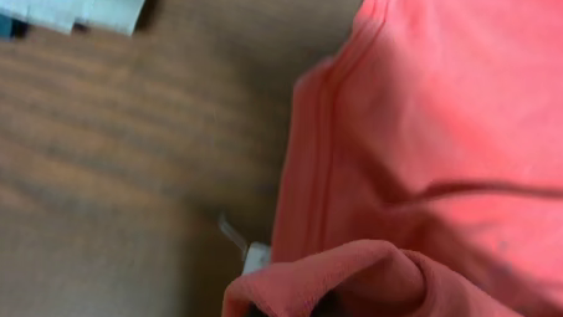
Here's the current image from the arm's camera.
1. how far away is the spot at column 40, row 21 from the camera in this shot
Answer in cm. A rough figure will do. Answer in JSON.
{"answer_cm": 17}
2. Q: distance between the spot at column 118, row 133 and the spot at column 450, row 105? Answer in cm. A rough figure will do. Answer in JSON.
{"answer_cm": 17}
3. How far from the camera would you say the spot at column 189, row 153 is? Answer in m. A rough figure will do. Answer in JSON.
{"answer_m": 0.18}
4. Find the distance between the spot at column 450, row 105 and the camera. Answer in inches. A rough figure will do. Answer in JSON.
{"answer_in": 9}
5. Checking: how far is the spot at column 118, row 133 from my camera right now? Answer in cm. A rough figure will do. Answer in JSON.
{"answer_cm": 18}
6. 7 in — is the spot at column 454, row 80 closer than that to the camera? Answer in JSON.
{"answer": false}
